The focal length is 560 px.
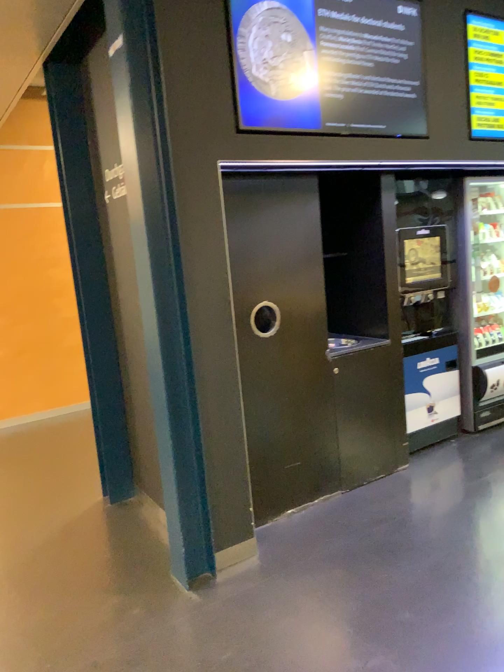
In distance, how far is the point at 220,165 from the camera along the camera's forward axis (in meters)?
2.51

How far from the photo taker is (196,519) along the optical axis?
254 cm

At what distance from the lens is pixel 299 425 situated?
10.2 feet

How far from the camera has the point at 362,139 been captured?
115 inches

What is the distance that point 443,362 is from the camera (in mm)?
3875

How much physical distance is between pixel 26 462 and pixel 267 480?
209cm

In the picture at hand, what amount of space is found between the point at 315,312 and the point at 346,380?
1.62ft

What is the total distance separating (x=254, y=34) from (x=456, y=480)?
264cm

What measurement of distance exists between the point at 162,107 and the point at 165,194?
0.36 meters

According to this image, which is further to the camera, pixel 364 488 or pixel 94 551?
pixel 364 488

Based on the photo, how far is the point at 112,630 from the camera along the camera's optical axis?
2219 mm

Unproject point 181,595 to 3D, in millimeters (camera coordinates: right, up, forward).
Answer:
(-304, -1166, 2432)

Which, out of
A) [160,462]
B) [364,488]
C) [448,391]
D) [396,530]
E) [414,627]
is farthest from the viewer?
[448,391]

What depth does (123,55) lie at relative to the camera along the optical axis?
229 centimetres

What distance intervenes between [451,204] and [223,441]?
2.31 metres

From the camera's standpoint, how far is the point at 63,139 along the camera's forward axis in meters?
3.20

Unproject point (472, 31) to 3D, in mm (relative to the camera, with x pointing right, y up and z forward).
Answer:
(1327, 1779, 3338)

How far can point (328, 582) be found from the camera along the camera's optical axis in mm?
2422

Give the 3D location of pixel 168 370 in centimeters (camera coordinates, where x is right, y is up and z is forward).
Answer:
(-36, -18, 241)

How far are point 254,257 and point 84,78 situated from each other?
1.37 m

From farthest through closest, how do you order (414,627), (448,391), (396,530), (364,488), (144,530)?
(448,391) → (364,488) → (144,530) → (396,530) → (414,627)

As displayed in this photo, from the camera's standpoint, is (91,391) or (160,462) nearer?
(160,462)

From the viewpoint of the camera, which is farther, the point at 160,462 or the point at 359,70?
the point at 359,70
